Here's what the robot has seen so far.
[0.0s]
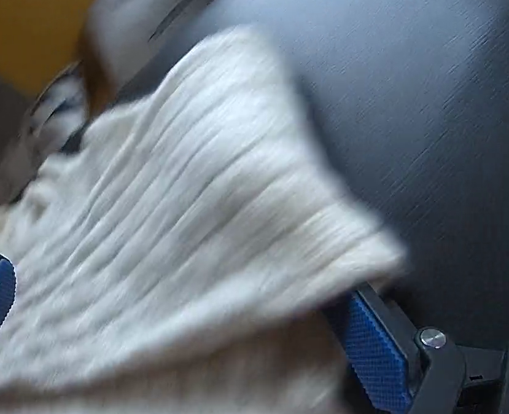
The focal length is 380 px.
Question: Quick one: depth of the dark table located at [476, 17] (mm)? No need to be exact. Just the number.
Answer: 118

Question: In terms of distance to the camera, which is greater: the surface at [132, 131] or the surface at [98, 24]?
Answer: surface at [98, 24]

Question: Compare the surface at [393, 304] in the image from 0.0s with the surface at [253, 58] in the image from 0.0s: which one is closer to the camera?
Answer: surface at [393, 304] in the image from 0.0s

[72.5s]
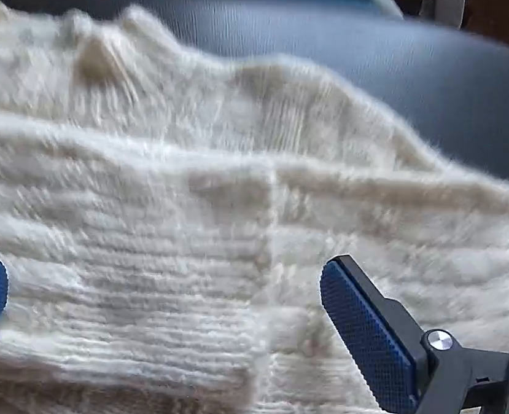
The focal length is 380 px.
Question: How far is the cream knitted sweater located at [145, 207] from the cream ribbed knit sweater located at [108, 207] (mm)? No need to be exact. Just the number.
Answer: 13

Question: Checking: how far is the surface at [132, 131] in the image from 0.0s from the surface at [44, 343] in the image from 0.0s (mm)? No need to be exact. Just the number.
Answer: 133

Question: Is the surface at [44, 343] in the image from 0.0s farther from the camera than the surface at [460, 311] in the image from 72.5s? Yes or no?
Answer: yes

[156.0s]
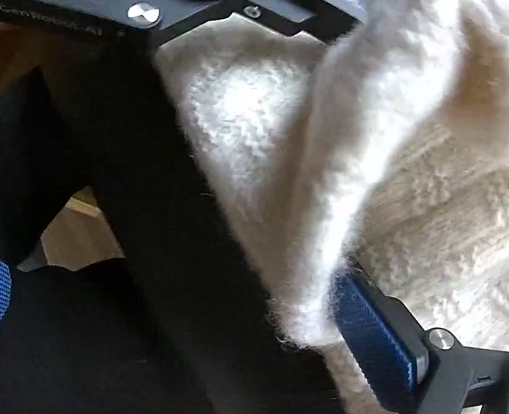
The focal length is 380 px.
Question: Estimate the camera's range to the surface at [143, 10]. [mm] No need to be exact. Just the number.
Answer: 77

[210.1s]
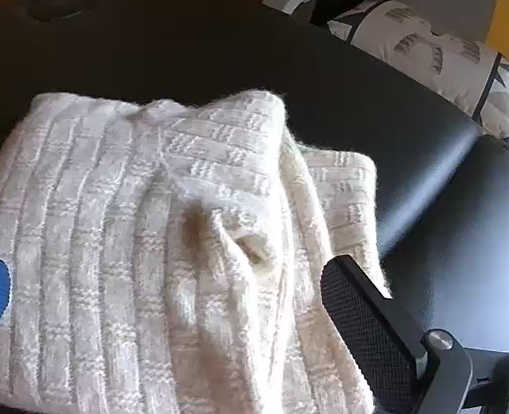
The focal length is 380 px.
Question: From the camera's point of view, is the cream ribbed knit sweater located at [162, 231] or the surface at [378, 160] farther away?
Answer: surface at [378, 160]

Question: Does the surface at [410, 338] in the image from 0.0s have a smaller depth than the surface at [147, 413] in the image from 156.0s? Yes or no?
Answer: yes

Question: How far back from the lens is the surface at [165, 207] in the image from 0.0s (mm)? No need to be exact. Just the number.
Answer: 158

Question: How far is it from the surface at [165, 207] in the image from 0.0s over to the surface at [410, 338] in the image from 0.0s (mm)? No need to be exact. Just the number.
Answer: 112

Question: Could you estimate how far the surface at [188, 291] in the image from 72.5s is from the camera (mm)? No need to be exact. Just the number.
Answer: 118

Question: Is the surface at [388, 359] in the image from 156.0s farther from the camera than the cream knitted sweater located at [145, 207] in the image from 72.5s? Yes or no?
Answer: no

